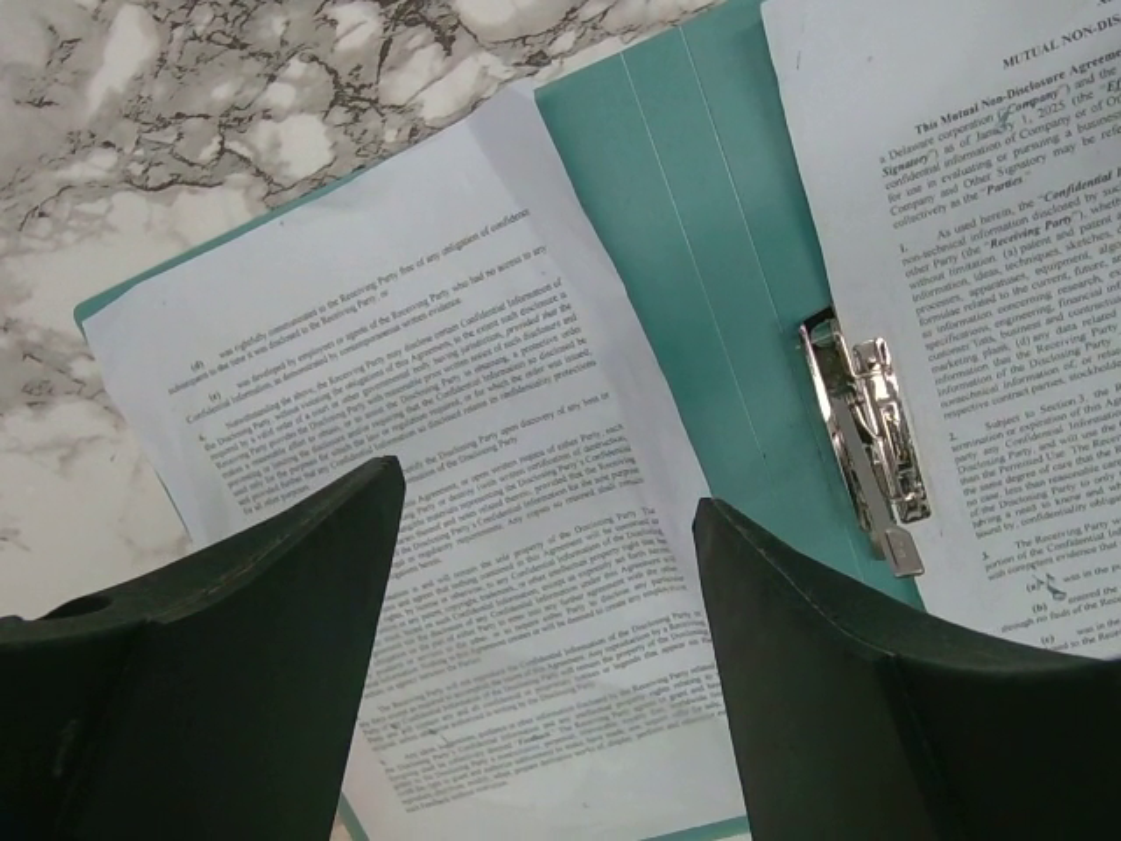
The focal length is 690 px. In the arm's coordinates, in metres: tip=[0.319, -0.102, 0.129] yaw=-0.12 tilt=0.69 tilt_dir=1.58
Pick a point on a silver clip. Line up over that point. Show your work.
Silver clip: pixel (853, 377)
Going straight down, the gripper lands at: (579, 424)
Gap right in the image ≈ 0.096 m
Gap up in the image ≈ 0.019 m
Image right, in the arm's axes = (cos(yaw), sin(yaw)) = (cos(-0.12), sin(-0.12)) = (0.993, -0.120)
Image up, in the arm's axes = (-sin(yaw), cos(yaw)) = (0.120, 0.993)
Move = gap right * image right + gap up * image up = 0.096 * (0.993, -0.120) + 0.019 * (0.120, 0.993) = (0.098, 0.007) m
Target = tip + move = (0.319, -0.102) + (0.098, 0.007) = (0.417, -0.095) m
Length of the move = sqrt(0.098^2 + 0.007^2) = 0.098 m
Lined up to begin with (within 0.02 m)? 0.098 >= 0.02, so no
